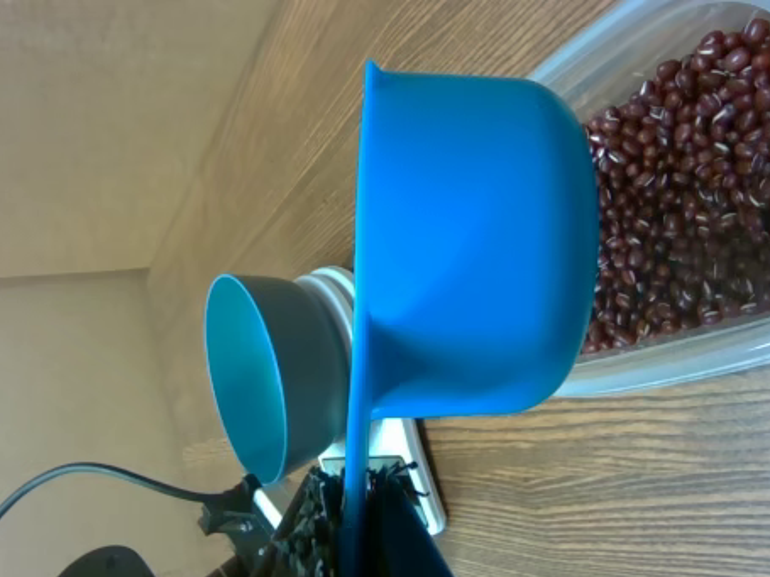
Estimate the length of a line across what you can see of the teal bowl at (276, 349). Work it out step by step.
Physical span ≈ 13.7 cm
Edges: (266, 278), (290, 471)
Apparent span = √((290 − 266)² + (471 − 278)²) = 194 px
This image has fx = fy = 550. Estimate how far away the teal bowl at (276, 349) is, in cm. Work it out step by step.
Depth = focal length × physical span / apparent span = 550 × 13.7 / 194 = 38.8 cm
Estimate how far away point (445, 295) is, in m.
0.092
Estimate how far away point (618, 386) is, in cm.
19.1
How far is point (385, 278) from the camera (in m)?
0.091
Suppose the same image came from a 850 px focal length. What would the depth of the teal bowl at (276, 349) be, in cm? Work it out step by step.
Depth = focal length × physical span / apparent span = 850 × 13.7 / 194 = 60.0 cm
